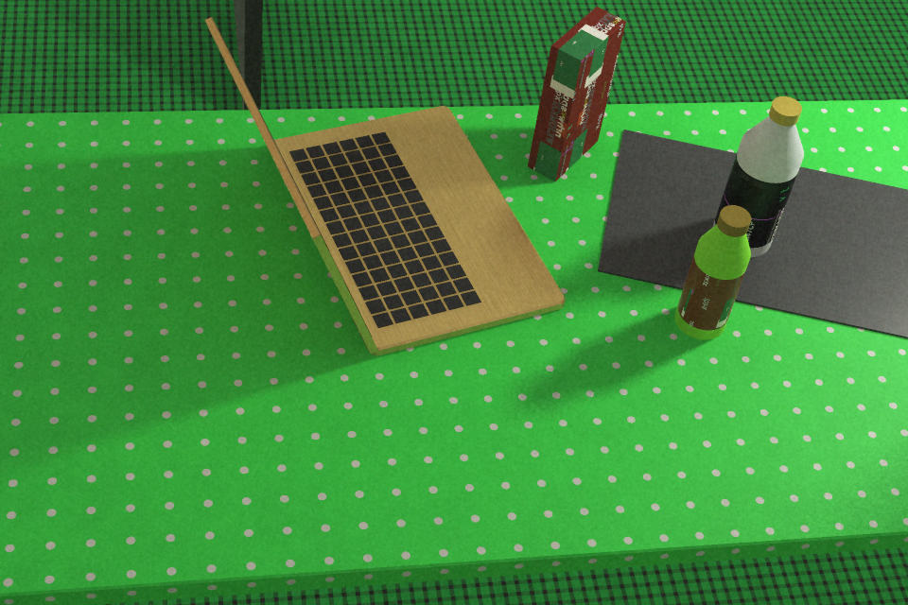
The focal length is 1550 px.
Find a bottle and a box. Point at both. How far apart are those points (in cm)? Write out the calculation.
Bottle: at (715, 276), depth ≈ 149.5 cm
Box: at (575, 93), depth ≈ 160.2 cm
Offset across the image ≈ 23.0 cm
Depth offset = 160.2 − 149.5 = 10.7 cm
Distance = √(offset across the image² + depth offset²) = √(23.0² + 10.7²) = 25.4 cm
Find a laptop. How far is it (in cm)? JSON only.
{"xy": [409, 225], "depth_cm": 160.8}
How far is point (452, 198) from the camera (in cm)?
164.3
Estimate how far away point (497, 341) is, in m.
1.531
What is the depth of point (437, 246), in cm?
159.2
